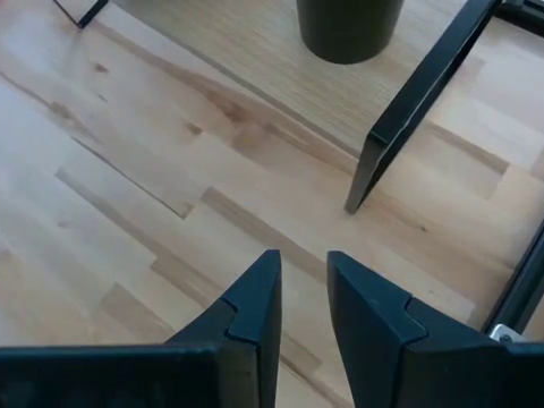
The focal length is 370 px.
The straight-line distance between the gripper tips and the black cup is 6.2 inches.
